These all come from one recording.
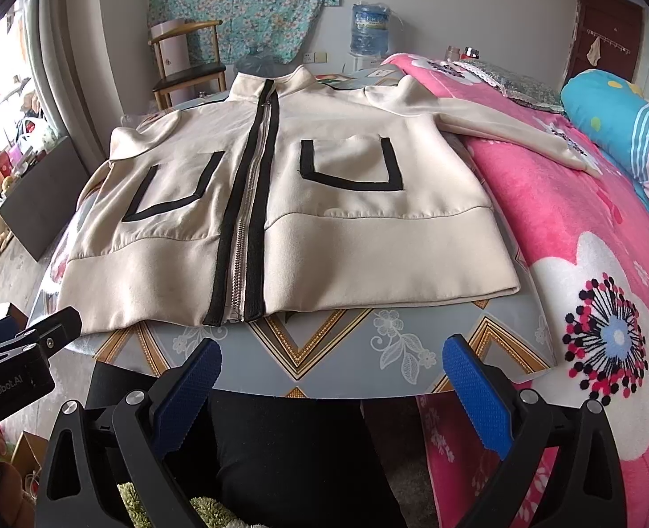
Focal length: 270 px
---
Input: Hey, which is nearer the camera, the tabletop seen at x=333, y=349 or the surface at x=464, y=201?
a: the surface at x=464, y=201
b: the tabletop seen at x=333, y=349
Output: b
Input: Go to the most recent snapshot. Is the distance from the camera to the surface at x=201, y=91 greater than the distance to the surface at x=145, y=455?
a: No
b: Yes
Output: b
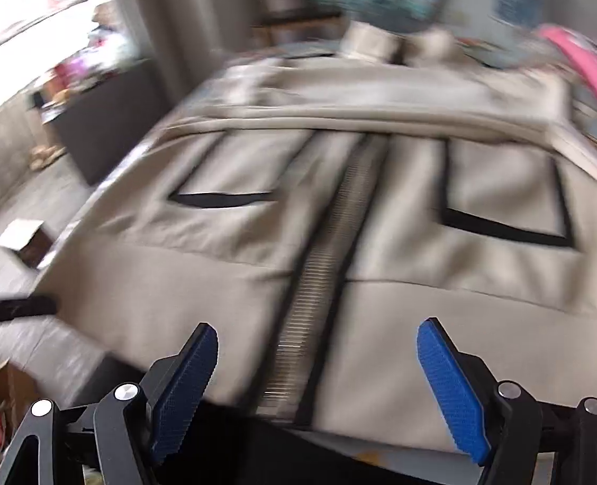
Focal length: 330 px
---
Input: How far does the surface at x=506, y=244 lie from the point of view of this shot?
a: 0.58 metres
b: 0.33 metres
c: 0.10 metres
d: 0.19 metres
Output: d
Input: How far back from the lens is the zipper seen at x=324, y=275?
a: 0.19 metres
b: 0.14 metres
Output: a
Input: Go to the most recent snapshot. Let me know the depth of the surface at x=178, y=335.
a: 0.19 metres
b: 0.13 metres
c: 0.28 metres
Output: a
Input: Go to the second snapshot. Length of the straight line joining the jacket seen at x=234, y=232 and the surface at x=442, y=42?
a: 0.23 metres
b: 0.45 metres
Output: b
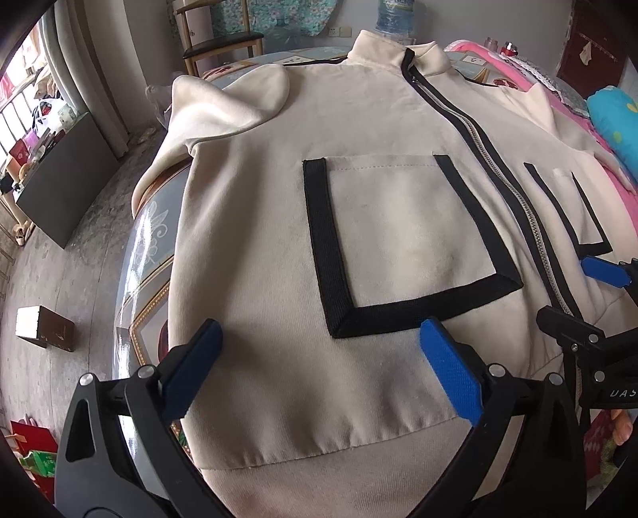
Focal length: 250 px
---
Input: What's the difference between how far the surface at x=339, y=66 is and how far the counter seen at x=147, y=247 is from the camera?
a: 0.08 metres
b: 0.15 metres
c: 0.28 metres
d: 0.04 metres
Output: b
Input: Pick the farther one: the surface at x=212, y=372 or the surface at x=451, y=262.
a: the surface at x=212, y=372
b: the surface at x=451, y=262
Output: b
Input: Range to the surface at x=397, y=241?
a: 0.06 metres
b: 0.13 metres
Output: b
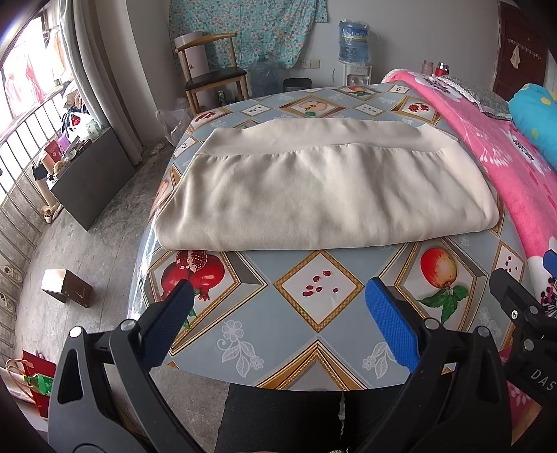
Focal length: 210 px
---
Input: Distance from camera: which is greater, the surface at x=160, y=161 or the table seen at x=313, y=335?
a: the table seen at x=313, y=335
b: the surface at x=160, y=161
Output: b
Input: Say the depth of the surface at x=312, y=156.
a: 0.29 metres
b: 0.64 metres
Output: a
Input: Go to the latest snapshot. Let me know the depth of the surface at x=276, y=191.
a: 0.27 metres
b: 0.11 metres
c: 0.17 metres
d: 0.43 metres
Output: a
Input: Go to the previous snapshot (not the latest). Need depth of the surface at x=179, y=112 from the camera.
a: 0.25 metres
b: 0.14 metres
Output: a
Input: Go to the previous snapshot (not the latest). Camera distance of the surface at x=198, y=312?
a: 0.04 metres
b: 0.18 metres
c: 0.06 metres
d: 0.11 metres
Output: d
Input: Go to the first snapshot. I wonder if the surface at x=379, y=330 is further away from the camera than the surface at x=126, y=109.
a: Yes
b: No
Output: b
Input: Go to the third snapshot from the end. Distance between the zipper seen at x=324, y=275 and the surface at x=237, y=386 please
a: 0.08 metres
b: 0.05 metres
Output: a
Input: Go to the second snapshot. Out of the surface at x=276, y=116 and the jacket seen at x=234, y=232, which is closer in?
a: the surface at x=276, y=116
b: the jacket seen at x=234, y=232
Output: b
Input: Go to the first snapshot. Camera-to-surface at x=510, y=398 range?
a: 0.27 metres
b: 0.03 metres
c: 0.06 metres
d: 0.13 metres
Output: c
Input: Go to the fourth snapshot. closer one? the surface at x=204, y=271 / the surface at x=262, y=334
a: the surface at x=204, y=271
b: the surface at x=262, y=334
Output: b
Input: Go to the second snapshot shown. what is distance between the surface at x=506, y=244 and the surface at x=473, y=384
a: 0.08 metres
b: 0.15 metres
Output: b
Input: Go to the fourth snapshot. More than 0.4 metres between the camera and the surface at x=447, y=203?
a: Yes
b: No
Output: b
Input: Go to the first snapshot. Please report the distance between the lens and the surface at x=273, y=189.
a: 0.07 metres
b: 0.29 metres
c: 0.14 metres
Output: b
